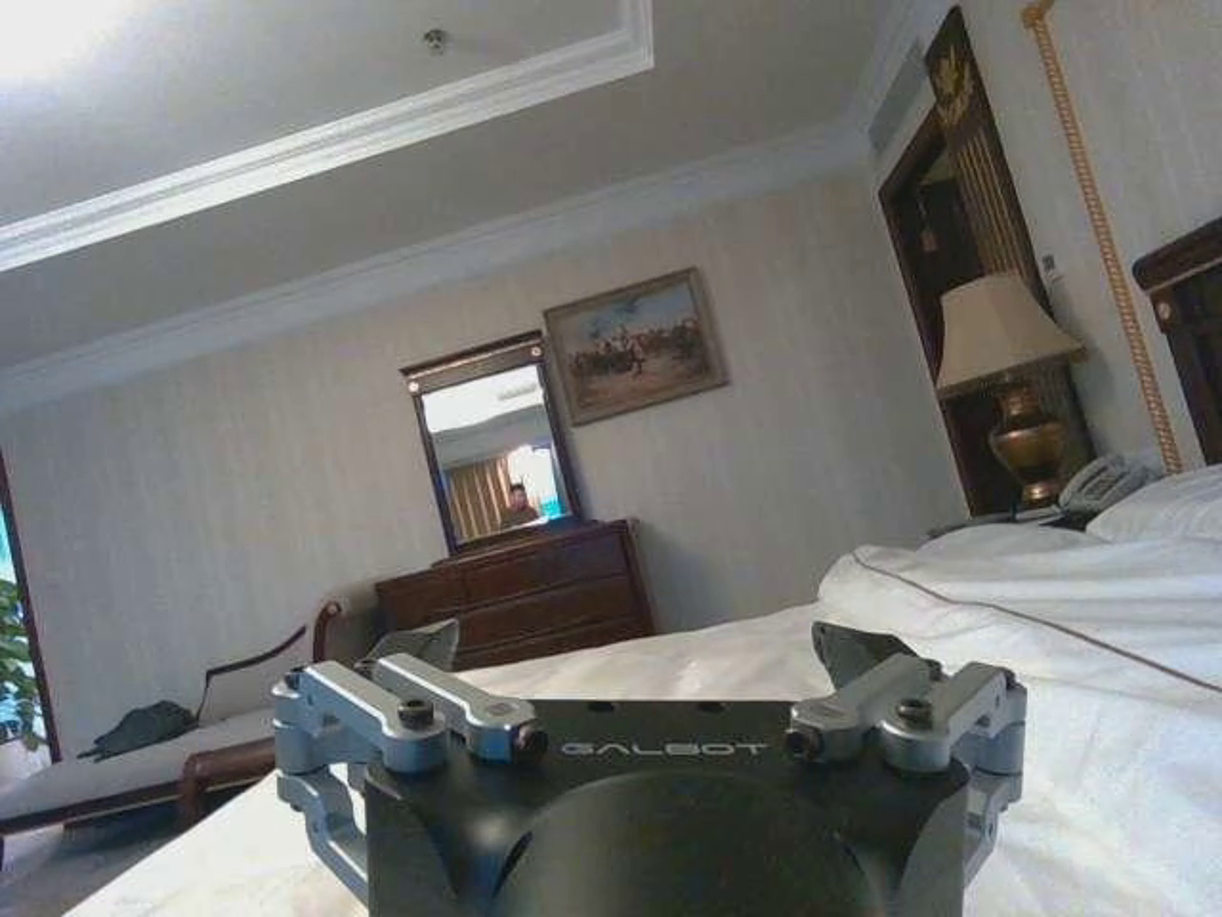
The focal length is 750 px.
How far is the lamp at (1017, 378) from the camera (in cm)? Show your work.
Actual span ≈ 55.8 cm
Opposite edges: (949, 291), (1065, 441)
Span in pixels = √((1065 − 949)² + (441 − 291)²) = 190 px
Depth = focal length × actual span ÷ span in pixels = 750 × 55.8 ÷ 190 = 220.3 cm
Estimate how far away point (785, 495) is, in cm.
354.2
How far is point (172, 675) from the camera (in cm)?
378.9
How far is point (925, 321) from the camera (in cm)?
340.1
